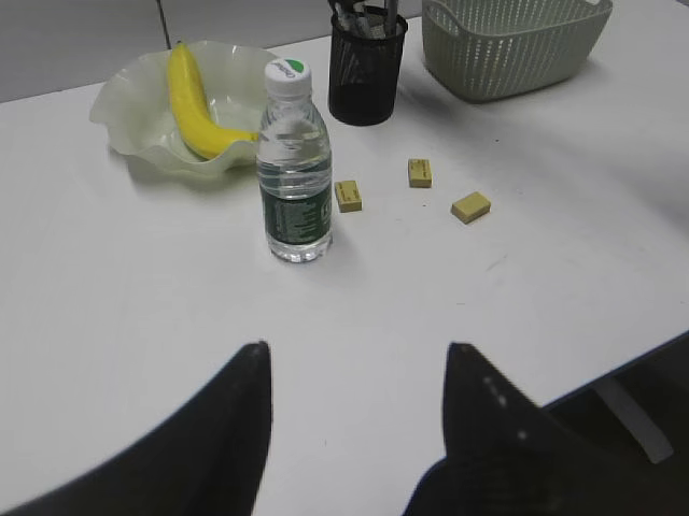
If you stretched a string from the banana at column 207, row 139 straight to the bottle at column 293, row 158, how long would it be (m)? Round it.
about 0.19 metres
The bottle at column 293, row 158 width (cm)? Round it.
about 5 centimetres
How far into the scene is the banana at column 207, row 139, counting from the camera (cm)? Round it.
about 52 centimetres
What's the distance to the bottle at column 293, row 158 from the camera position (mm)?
about 371 millimetres
